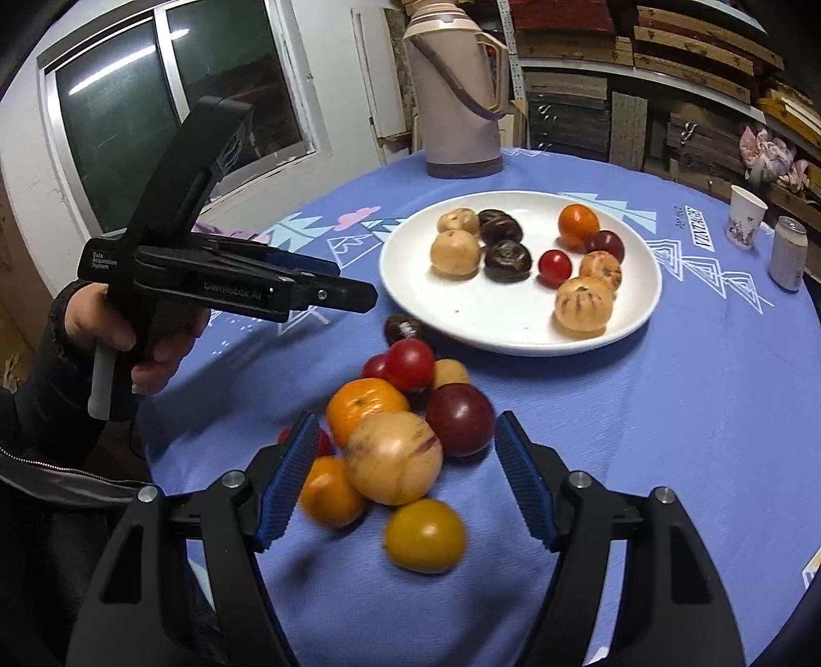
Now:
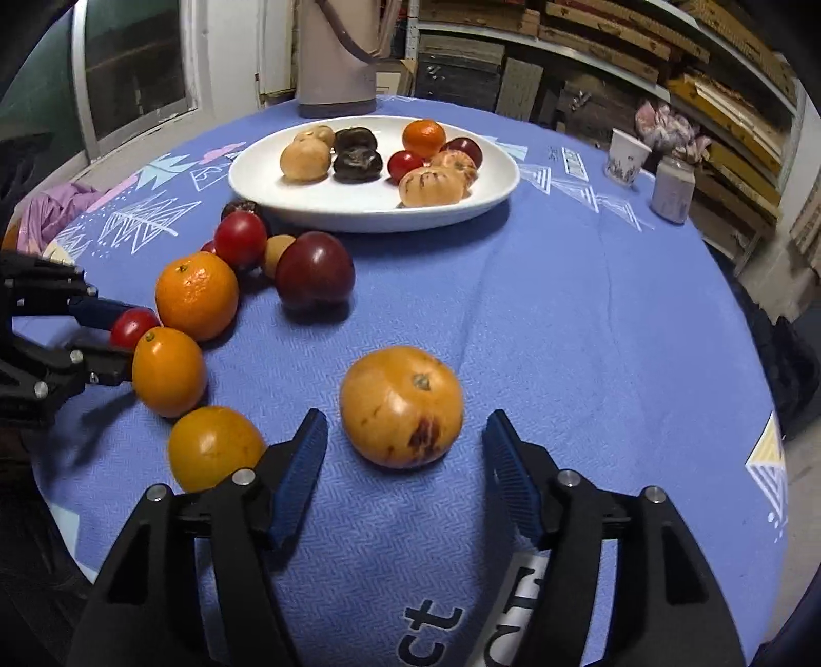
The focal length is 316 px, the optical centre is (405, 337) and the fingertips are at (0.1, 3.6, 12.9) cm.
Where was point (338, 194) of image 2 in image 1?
[493, 300]
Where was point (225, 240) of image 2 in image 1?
[397, 370]
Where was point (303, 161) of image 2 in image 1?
[454, 261]
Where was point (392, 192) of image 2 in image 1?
[544, 296]
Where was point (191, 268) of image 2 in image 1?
[370, 404]
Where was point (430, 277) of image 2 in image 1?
[580, 408]
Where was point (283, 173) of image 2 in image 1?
[432, 264]
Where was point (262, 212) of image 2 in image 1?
[426, 331]
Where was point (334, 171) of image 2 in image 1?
[484, 265]
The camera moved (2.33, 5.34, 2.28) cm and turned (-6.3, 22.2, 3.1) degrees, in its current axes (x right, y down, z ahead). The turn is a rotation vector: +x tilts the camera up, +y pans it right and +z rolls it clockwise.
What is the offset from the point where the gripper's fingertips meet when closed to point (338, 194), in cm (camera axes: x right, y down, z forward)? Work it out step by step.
In image 1: (493, 300)
Lens distortion: too large to triangulate
Depth by eye: about 23.1 cm
Right of the camera: about -5.4 cm
Down from the camera: about -11.5 cm
Offset = (right, down, depth) - fingertips = (-5.4, -11.5, 23.1) - (0.1, 3.6, 12.9) = (-5.5, -15.1, 10.2) cm
Between the fingers? no
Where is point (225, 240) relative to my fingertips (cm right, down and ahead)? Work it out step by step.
In image 1: (397, 370)
Lens distortion: too large to triangulate
Depth by eye: about 13.8 cm
Right of the camera: about -9.3 cm
Down from the camera: about -5.0 cm
Offset = (right, down, depth) - fingertips = (-9.3, -5.0, 13.8) - (0.1, 3.6, 12.9) = (-9.4, -8.6, 0.9) cm
Between the fingers? no
